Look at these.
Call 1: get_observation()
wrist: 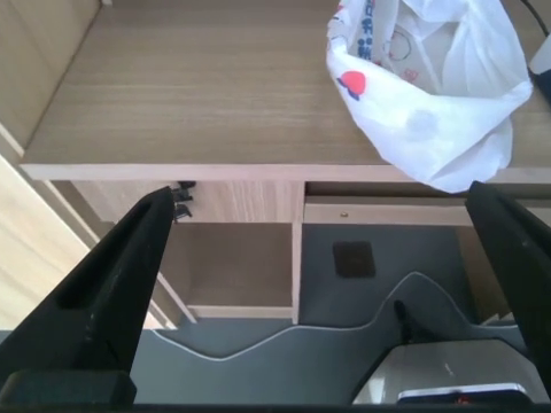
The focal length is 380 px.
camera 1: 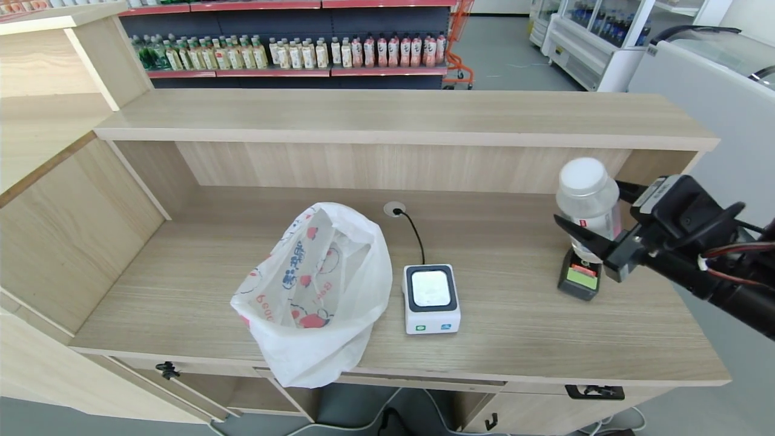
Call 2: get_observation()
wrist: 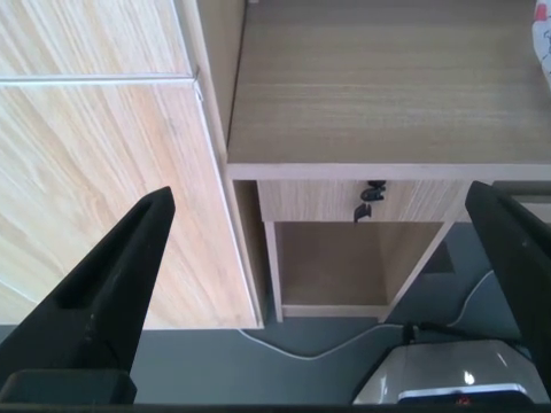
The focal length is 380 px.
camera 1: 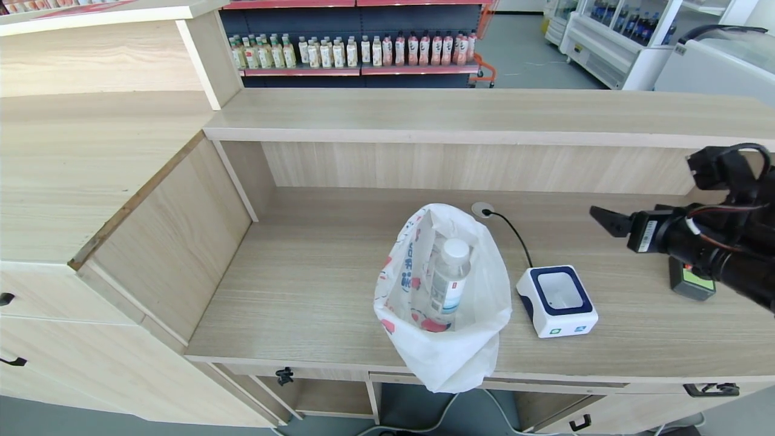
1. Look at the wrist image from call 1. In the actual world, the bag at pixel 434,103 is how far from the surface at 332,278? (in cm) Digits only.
79.6
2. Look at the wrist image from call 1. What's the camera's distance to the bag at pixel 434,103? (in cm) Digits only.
34.7
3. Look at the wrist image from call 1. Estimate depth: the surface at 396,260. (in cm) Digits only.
110.9
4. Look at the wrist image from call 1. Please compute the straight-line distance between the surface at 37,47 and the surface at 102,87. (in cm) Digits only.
8.1
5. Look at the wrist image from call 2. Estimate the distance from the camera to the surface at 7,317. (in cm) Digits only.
97.3
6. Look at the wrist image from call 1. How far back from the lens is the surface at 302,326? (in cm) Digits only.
100.6
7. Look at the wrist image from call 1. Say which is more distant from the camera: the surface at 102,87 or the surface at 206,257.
surface at 206,257
